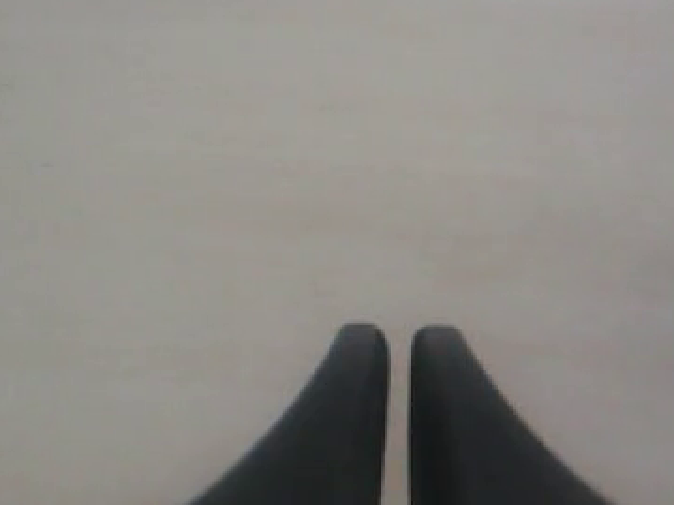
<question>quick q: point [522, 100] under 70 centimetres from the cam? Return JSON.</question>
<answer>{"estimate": true}</answer>
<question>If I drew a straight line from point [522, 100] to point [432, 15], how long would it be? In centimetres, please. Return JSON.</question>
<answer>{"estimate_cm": 12.3}</answer>
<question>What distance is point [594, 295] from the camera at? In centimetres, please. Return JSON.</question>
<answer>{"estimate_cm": 38.0}</answer>
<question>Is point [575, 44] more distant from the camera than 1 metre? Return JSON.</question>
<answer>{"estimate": false}</answer>
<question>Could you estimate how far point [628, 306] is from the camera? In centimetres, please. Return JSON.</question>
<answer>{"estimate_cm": 37.4}</answer>
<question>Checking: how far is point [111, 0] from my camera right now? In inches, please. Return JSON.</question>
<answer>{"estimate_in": 24.5}</answer>
